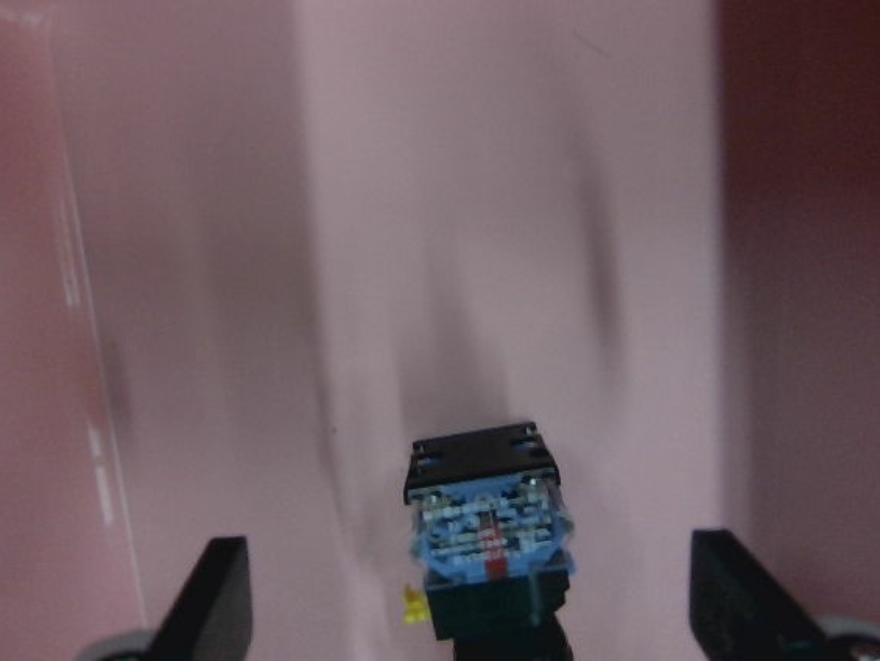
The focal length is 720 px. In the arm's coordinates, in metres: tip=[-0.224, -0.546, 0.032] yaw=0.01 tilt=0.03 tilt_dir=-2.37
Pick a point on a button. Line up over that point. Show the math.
Button: pixel (489, 529)
Spot straight below the gripper: (465, 549)
Offset right in the image ≈ 0.005 m
Offset up in the image ≈ 0.005 m
Image right, in the arm's axes = (cos(yaw), sin(yaw)) = (cos(0.01), sin(0.01)) = (1.000, 0.010)
Image up, in the arm's axes = (-sin(yaw), cos(yaw)) = (-0.010, 1.000)
Move = offset right · image right + offset up · image up = 0.005 · (1.000, 0.010) + 0.005 · (-0.010, 1.000) = (0.005, 0.005) m
Goal = tip + move = (-0.224, -0.546) + (0.005, 0.005) = (-0.219, -0.541) m
Length of the move = √(0.005² + 0.005²) = 0.007 m
Already lined up (within 0.02 m)? 0.007 < 0.02, so yes
